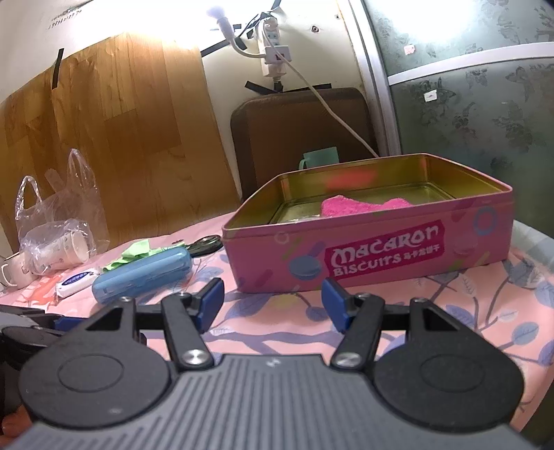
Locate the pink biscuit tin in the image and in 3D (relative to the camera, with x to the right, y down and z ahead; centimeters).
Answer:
(381, 256), at (9.5, 2.9, 20.7)

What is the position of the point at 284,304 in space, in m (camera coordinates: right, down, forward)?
(0.012, 0.074, 0.227)

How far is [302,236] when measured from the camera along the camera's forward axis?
0.712 ft

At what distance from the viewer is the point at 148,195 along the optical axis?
22.44 inches

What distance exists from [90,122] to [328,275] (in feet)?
2.06

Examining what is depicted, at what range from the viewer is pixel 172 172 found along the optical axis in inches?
22.27

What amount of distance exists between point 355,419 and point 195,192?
1.968 ft

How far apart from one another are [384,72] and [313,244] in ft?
1.81

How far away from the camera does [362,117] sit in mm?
611

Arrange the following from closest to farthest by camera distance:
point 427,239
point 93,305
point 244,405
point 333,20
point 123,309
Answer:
point 244,405 → point 123,309 → point 427,239 → point 93,305 → point 333,20

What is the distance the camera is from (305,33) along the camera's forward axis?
546 millimetres

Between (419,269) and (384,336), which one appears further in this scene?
(419,269)

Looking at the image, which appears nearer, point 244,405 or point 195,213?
point 244,405

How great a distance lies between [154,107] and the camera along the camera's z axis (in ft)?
1.68

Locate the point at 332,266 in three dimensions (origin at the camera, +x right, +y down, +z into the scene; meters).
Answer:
(0.054, 0.039, 0.221)

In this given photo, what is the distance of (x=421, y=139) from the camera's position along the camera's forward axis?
497 millimetres

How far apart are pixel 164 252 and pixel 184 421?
313 mm

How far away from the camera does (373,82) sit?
1.863 feet
